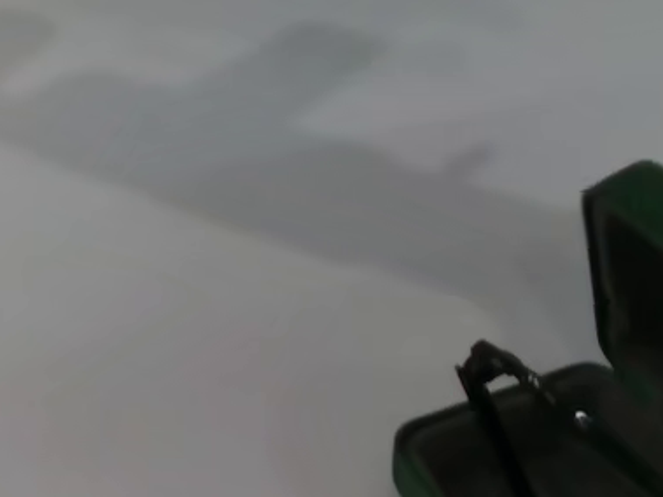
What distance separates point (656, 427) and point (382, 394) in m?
0.068

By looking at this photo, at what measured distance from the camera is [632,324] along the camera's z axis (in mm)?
247

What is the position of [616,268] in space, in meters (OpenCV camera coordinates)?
(0.063, 0.005, 0.240)

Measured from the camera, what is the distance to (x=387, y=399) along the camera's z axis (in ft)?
0.915

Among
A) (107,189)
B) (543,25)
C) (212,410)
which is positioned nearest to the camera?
(212,410)

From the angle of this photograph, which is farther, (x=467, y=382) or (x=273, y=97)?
(x=273, y=97)

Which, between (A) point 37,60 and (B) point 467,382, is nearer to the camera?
(B) point 467,382

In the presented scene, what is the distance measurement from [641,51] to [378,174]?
5.30 inches

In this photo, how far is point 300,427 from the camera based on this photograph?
27.0 centimetres

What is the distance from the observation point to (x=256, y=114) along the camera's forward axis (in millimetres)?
389

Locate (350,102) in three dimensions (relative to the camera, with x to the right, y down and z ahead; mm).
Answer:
(7, -54, 397)

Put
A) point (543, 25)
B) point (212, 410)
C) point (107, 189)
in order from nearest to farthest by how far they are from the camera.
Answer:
point (212, 410), point (107, 189), point (543, 25)

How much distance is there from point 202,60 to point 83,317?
0.154 metres

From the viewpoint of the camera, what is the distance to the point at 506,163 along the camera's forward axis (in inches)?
14.41

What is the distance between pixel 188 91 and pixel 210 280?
0.112 m

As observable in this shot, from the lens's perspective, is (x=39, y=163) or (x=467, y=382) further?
(x=39, y=163)

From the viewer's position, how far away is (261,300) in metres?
0.309

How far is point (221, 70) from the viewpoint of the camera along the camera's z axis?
0.414 metres

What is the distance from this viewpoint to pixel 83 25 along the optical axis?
44.2cm

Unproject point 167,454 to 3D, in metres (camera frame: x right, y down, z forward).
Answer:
(-0.041, 0.052, 0.262)

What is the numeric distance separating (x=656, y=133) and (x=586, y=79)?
1.60 inches

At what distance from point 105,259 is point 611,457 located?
0.158 m

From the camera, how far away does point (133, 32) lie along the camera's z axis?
1.437ft
